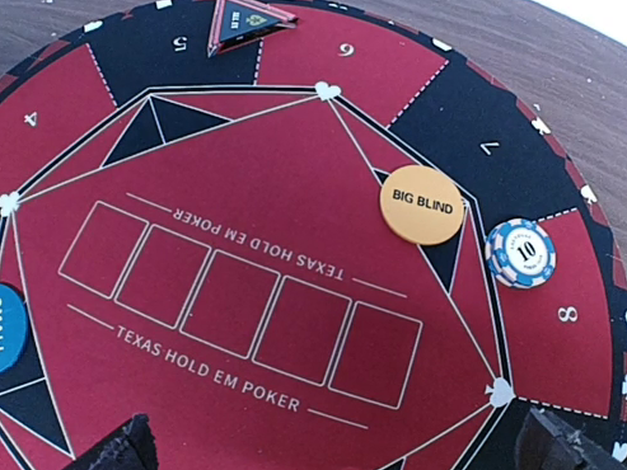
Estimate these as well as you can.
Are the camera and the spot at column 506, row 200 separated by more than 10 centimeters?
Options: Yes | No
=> Yes
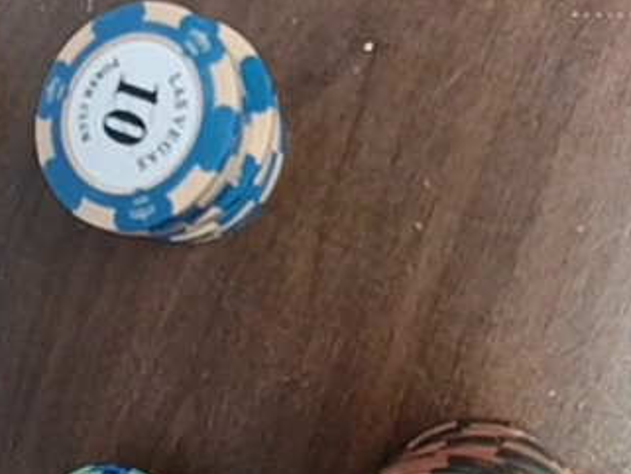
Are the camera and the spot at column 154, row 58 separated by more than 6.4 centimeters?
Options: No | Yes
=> Yes
